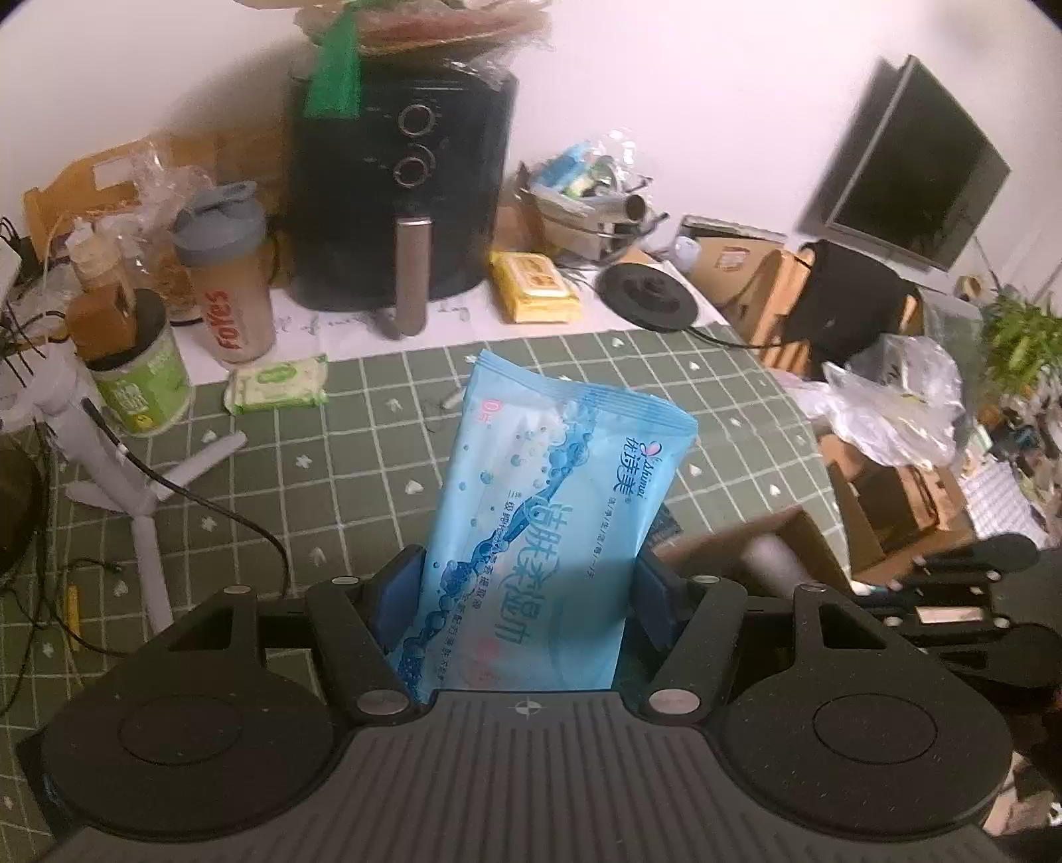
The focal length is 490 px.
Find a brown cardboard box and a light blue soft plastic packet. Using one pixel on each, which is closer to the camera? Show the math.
Brown cardboard box: pixel (709, 552), depth ≈ 27.3 cm
Light blue soft plastic packet: pixel (558, 474), depth ≈ 13.7 cm
Compare the depths: 13.7 < 27.3
Answer: light blue soft plastic packet
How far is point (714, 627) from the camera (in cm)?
8.1
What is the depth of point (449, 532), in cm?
13.8
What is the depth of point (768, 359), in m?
0.78
